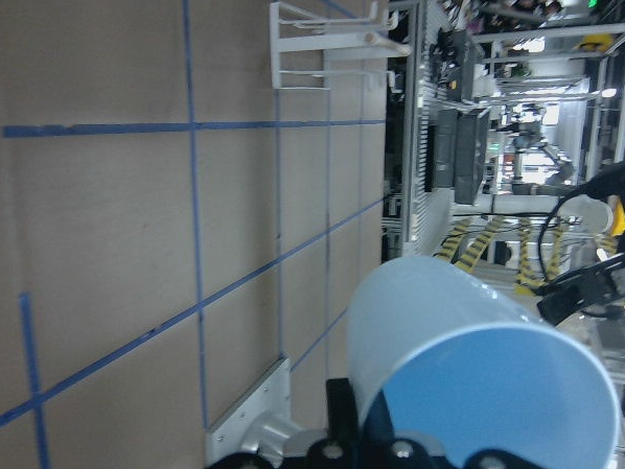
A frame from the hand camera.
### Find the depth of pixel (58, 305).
46.0 cm

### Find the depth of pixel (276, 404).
91.2 cm

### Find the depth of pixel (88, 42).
47.1 cm

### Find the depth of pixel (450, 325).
14.1 cm

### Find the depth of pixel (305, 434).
13.2 cm

